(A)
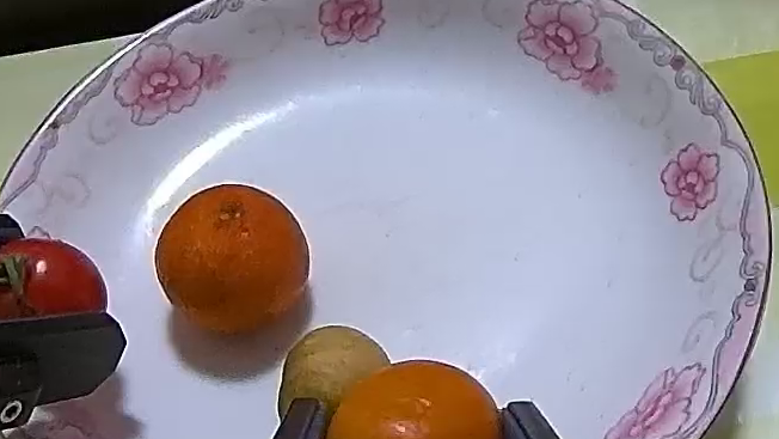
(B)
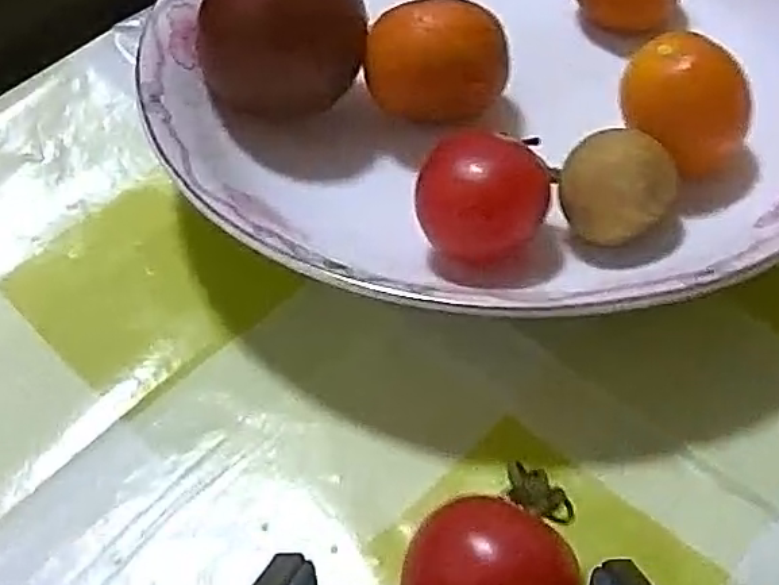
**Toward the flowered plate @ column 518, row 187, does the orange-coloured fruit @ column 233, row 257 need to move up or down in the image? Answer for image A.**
up

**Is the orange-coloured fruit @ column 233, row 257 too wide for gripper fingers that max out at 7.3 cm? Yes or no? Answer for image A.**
no

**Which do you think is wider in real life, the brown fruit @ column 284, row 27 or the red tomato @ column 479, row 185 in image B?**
the brown fruit

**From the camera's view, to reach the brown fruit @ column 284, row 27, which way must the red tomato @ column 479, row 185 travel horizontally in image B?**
left

